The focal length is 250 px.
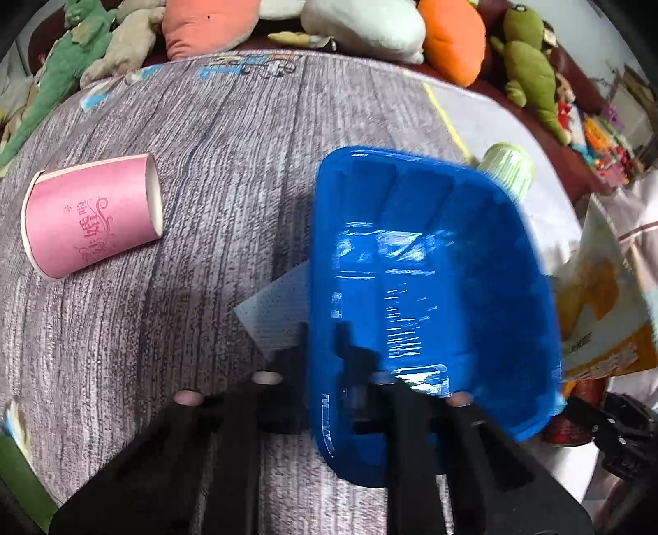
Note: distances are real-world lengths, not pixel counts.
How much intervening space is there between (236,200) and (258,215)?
0.064 feet

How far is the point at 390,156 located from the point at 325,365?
9.8cm

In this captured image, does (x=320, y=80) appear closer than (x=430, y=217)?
No

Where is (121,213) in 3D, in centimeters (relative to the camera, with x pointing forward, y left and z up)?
(9.6, 10.0, 2.7)

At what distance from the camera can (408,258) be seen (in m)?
0.15

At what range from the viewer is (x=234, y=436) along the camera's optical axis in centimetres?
5.2

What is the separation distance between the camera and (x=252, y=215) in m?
0.15

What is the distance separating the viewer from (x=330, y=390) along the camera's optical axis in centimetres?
7.7

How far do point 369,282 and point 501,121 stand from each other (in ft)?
1.22

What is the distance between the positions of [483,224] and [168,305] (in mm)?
196

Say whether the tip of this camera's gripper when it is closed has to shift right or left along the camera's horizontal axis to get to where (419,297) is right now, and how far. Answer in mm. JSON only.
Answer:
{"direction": "right", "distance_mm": 58}

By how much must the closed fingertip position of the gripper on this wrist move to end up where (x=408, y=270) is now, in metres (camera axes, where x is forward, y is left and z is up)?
(0.017, -0.053, 0.033)

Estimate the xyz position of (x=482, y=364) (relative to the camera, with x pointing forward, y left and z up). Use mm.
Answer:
(129, -102, -61)

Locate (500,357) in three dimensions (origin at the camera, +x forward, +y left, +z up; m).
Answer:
(0.118, -0.108, -0.054)

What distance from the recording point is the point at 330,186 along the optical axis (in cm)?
10.5

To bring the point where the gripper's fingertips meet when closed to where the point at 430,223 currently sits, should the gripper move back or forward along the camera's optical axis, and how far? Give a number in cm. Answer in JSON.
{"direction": "forward", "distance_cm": 2.0}

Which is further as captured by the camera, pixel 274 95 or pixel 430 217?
pixel 274 95

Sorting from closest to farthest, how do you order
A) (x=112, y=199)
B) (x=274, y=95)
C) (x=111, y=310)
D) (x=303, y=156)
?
(x=112, y=199), (x=111, y=310), (x=303, y=156), (x=274, y=95)

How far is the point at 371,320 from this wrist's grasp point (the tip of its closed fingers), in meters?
0.03

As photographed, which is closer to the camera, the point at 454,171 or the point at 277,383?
the point at 277,383

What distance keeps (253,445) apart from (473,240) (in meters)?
0.16

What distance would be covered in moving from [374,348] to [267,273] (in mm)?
71

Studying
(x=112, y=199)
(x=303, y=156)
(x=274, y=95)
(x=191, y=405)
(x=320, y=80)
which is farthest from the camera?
(x=320, y=80)

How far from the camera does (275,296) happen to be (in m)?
0.13

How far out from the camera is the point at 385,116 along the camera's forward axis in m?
0.21

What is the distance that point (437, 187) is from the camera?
125 millimetres

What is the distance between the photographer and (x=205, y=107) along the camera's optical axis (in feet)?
0.63
